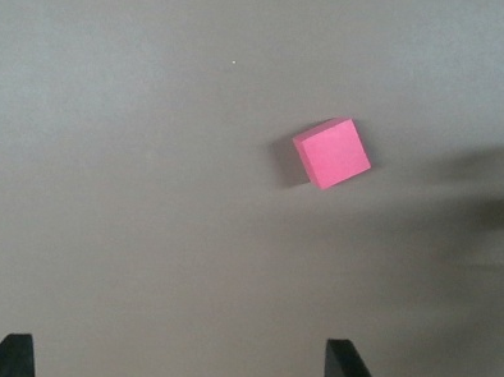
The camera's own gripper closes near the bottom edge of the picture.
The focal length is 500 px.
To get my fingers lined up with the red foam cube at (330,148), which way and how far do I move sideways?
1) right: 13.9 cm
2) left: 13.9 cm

1

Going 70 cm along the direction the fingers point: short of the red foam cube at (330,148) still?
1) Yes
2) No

2

